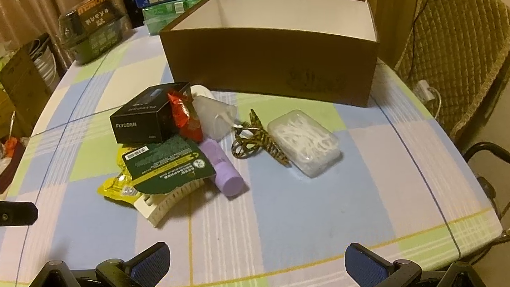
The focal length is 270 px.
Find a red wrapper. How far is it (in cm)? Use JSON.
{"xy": [186, 118], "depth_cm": 32.9}
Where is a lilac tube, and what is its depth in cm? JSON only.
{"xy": [227, 179], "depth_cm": 29.1}
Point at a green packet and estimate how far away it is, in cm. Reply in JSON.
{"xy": [160, 168], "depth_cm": 28.9}
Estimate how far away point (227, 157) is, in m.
0.32
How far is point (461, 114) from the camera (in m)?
0.65
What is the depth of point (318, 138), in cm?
31.8
